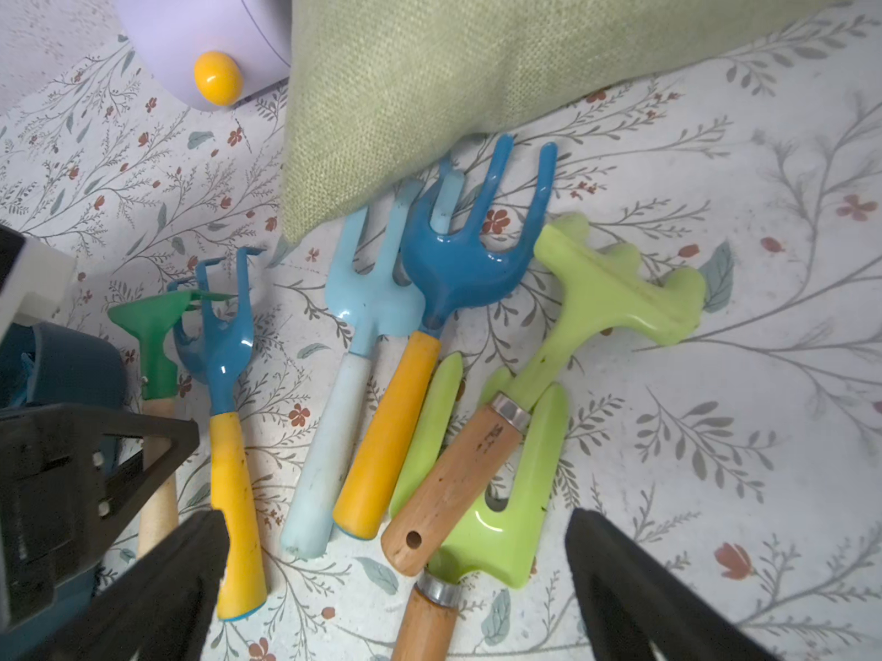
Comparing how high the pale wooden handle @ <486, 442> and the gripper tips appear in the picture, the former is higher.
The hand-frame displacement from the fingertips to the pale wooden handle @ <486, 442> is 4 centimetres right, 3 centimetres down and 6 centimetres forward.
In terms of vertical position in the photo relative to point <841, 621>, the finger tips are further up.
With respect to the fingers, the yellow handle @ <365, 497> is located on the left.
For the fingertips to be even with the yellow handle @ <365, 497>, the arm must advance 7 centimetres.
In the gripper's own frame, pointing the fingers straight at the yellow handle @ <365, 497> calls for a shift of 2 centimetres left and 7 centimetres down.
